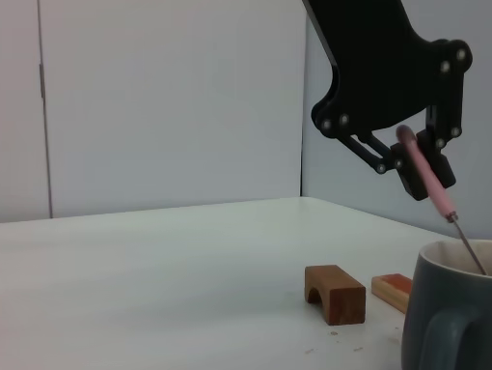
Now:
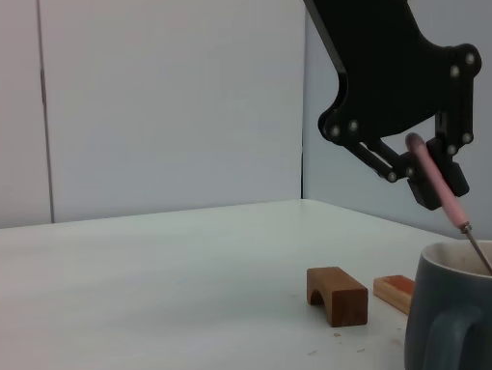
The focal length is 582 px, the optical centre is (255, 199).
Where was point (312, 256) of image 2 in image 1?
[310, 254]
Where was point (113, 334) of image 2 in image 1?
[109, 331]
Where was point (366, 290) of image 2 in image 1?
[363, 288]
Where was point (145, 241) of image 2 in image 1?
[143, 237]
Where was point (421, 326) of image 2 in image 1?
[418, 325]
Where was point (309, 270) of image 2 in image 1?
[307, 268]
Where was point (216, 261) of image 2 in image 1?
[214, 258]
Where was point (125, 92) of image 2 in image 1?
[125, 88]
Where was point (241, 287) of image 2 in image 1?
[239, 284]
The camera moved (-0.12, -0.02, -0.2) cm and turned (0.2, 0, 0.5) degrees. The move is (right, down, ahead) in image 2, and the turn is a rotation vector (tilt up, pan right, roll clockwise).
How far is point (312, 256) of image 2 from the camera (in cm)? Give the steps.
Same point in image 1: (310, 254)
Lens distortion: small
Without the rotation = (310, 254) rotated by (-0.2, 0, -0.5) degrees = (311, 256)
Shift in x = 311 - 312 = -1 px, too small to triangulate
Depth by eye ≈ 65.4 cm
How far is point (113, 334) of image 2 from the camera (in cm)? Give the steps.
Same point in image 1: (109, 331)
Lens distortion: small
Without the rotation = (109, 331) rotated by (-0.2, 0, -0.5) degrees = (110, 334)
Shift in x = 110 - 113 = -3 px, too small to triangulate
Depth by eye ≈ 43.8 cm
